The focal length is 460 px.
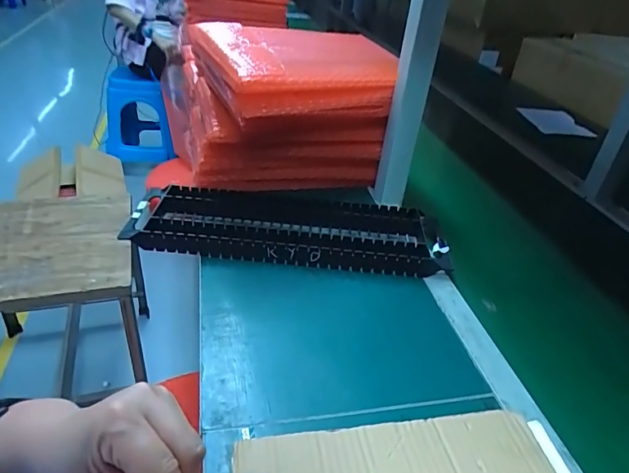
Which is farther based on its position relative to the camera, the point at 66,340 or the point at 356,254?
the point at 66,340

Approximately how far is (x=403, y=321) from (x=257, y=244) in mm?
222

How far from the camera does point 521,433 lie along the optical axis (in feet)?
1.45

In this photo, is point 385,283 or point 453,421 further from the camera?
point 385,283

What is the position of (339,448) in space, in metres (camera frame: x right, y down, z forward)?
(0.022, 0.190, 0.412)

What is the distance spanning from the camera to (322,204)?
2.382 ft

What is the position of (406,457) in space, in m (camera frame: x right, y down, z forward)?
(0.083, 0.199, 0.414)

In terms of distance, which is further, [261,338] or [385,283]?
[385,283]

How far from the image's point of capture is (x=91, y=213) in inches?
47.34

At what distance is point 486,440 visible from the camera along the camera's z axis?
431 mm

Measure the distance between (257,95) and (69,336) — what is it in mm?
1225

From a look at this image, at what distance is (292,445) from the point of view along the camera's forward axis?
16.18 inches

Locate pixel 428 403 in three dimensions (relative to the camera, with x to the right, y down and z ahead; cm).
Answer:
(11.7, 17.2, 47.4)

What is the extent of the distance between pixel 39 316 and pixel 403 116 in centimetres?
132.1

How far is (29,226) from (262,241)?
0.82 m

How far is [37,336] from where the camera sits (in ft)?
4.77

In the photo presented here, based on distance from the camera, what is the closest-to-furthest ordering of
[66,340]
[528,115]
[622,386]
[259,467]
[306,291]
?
1. [259,467]
2. [306,291]
3. [622,386]
4. [528,115]
5. [66,340]

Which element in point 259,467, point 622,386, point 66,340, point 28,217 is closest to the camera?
point 259,467

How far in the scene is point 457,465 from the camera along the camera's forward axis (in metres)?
0.41

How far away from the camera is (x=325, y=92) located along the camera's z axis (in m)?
0.69

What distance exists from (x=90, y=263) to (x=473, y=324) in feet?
2.82

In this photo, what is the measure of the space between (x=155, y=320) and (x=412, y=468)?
4.233ft

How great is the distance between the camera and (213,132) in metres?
0.69
